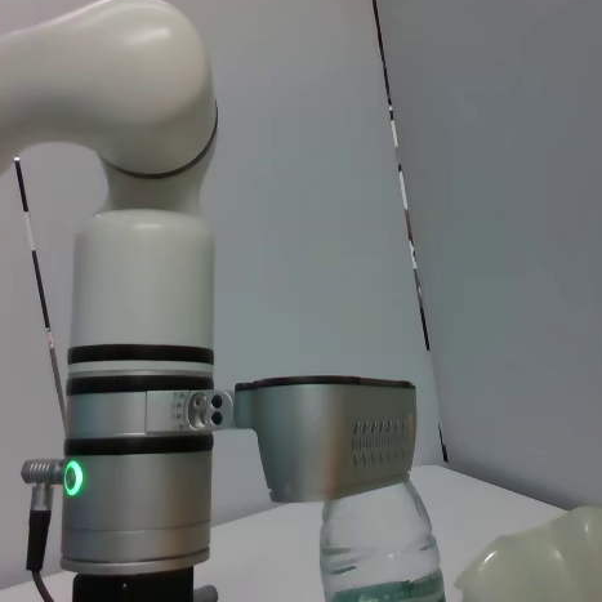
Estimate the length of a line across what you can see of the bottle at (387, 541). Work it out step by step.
True span: about 5.7 cm
Endpoints: (320, 541), (436, 541)
Span in the image = 436 - 320 = 116 px
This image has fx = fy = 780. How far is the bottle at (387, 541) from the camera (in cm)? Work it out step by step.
Distance = focal length * true span / span in the image = 780 * 5.7 / 116 = 38.3 cm
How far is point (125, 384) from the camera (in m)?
0.325
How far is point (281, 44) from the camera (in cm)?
84.6
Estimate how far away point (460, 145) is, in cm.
77.7
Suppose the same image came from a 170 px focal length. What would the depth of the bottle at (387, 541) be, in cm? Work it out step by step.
Distance = focal length * true span / span in the image = 170 * 5.7 / 116 = 8.4 cm
